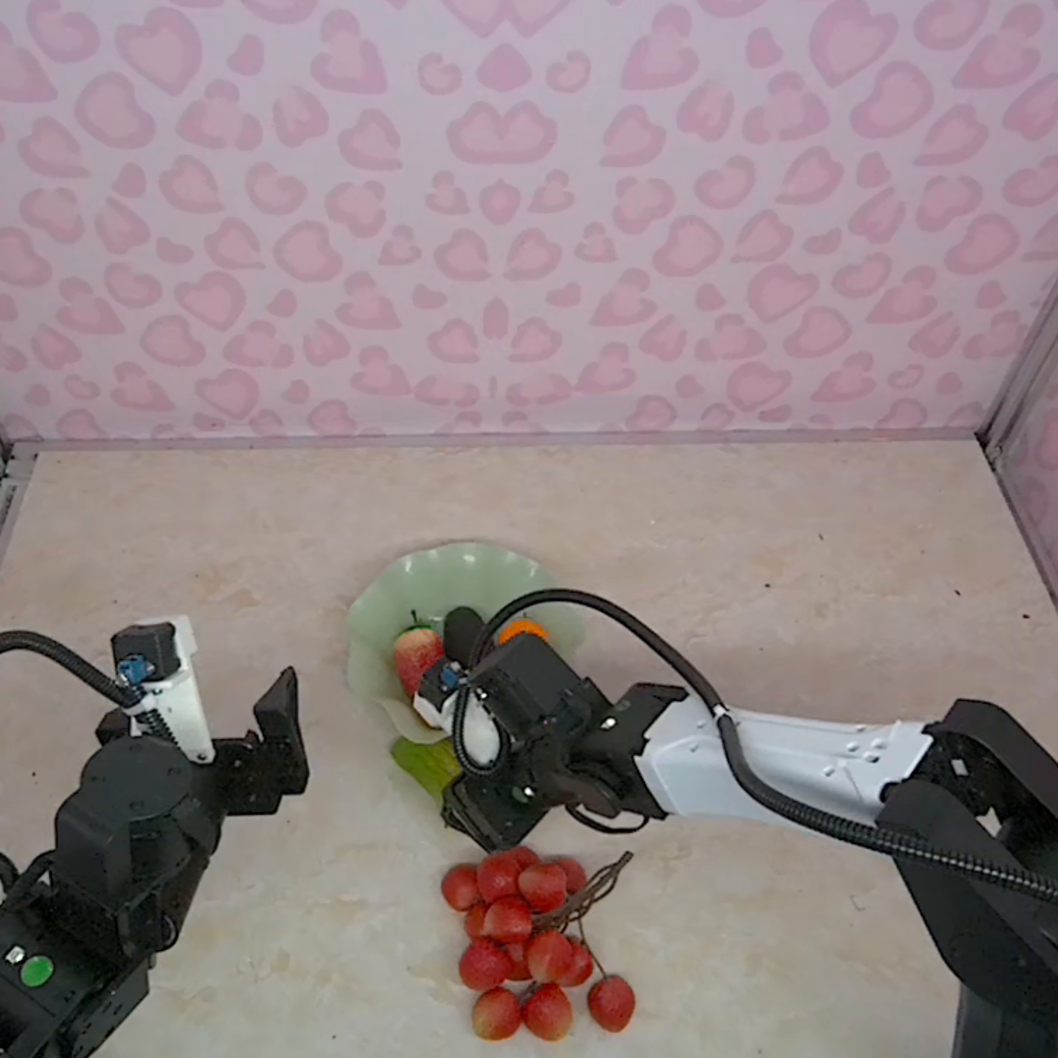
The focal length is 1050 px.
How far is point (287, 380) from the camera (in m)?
1.201
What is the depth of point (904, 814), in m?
0.493
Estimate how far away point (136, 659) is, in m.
0.615
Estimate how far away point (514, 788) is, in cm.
79.8
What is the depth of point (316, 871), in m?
0.910
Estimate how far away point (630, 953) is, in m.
0.860
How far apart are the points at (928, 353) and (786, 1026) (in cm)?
74.5
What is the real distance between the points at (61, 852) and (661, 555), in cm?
74.0
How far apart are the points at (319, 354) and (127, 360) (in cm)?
21.5
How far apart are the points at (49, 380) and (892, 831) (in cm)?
101.5
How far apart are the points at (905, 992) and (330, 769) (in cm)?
51.6
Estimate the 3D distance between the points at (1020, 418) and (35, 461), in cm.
114.6
